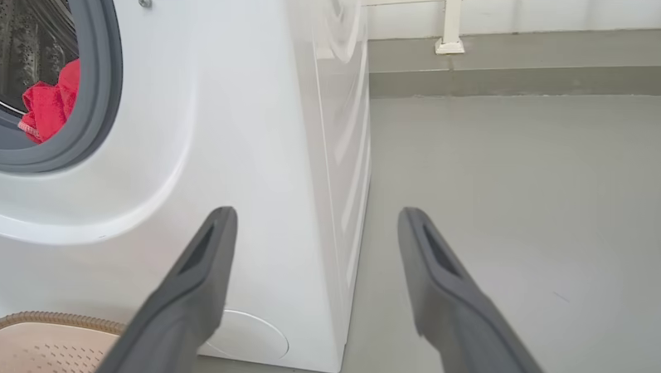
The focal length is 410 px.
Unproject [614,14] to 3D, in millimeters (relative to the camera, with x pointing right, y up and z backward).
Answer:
(744, 453, -1100)

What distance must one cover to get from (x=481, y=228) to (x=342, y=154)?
35.6 cm

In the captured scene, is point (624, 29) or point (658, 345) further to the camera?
point (624, 29)

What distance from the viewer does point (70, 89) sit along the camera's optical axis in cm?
35.2

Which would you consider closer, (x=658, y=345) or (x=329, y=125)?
(x=329, y=125)

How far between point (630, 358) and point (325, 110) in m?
0.470

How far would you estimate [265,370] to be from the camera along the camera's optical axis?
51.2cm

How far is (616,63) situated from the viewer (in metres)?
0.956

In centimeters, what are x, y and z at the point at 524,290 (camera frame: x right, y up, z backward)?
(26.7, -14.4, -58.0)

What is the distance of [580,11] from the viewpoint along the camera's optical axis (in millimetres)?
1109

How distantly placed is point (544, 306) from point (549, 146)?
408 millimetres

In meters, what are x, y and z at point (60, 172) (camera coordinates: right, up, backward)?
(-0.258, 0.014, -0.368)

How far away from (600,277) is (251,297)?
490mm

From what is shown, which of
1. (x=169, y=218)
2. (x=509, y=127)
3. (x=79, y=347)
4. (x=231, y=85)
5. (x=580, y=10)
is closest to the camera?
(x=231, y=85)

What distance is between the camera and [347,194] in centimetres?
47.1

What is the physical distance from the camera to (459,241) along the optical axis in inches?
26.18

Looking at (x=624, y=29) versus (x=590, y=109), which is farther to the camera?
(x=624, y=29)

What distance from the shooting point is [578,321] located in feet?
1.760

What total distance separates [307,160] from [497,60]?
91.5 centimetres

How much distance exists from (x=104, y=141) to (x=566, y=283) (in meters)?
0.603

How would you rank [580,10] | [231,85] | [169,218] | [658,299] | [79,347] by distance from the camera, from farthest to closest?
1. [580,10]
2. [658,299]
3. [79,347]
4. [169,218]
5. [231,85]

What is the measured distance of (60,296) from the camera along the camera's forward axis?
0.470 metres

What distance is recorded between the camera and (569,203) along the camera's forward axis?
0.710m
